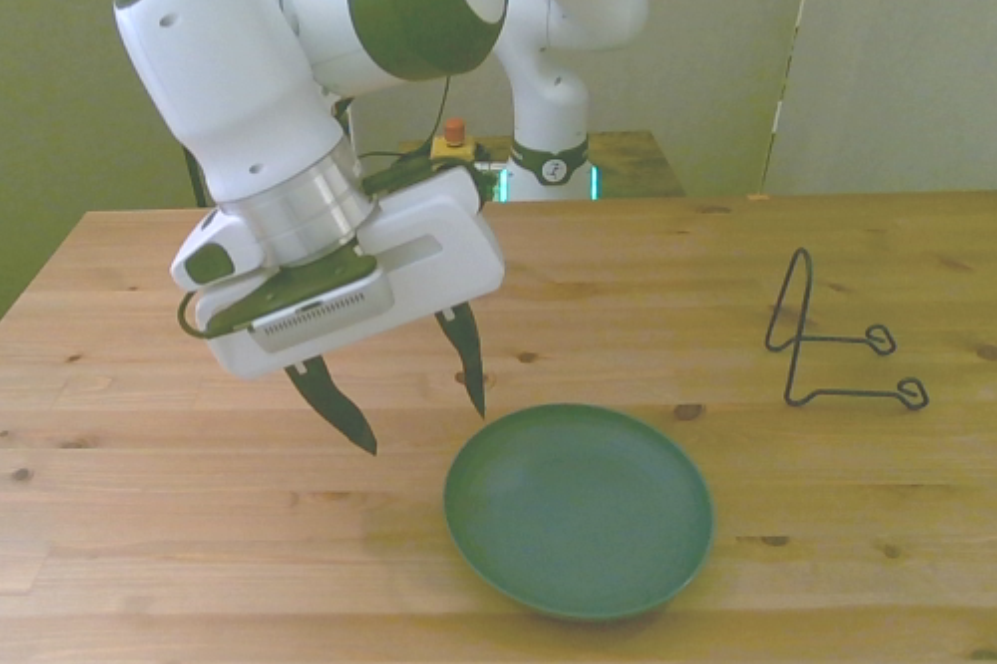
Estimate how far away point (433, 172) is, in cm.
46.9
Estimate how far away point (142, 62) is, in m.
0.412
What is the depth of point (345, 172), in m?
0.455
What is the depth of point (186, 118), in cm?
41.8
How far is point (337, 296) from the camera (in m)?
0.495
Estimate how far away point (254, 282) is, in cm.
48.2
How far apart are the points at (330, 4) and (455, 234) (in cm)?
15.0
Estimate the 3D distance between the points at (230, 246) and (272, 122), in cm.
8.3
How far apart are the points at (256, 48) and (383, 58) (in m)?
0.072
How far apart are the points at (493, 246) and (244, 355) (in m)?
0.182
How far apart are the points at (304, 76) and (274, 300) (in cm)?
14.8
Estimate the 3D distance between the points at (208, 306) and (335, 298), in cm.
8.2
